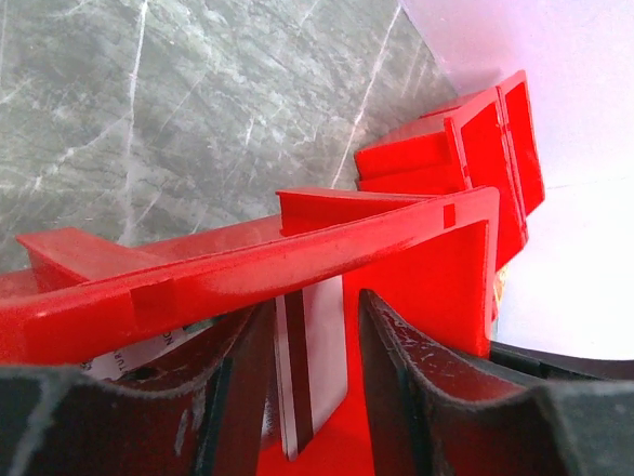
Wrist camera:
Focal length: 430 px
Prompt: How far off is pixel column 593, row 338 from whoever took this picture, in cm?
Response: 51.9 centimeters

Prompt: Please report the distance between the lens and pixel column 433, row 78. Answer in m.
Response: 0.440 meters

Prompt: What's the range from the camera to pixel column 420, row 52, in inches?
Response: 16.5 inches

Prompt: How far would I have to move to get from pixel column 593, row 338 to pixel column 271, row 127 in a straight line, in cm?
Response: 50.1 centimeters

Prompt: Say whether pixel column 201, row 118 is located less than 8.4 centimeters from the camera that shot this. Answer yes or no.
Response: no

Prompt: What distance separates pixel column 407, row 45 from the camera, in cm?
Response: 39.7 centimeters

